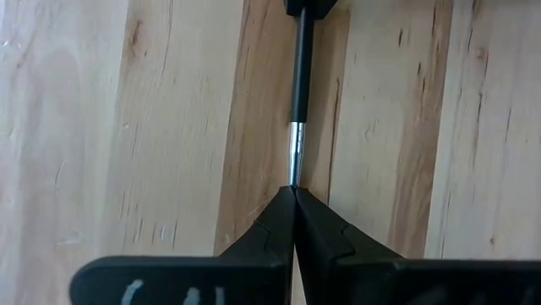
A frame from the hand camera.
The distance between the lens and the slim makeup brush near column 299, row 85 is 9.9 cm.
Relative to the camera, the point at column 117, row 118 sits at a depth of 10.1 cm.
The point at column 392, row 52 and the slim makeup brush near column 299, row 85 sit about 4.1 cm from each other.
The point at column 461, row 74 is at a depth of 10.9 cm.
